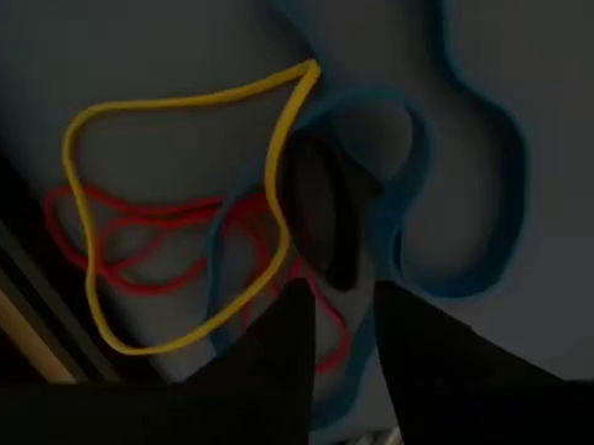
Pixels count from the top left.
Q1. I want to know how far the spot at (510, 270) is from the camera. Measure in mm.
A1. 165 mm

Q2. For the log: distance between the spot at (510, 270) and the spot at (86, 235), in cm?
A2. 17.1 cm

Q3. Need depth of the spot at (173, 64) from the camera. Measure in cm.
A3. 13.2 cm

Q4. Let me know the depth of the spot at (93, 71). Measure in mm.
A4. 134 mm

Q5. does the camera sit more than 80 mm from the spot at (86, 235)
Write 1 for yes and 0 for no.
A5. 1

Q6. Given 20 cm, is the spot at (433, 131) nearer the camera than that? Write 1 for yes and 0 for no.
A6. 1

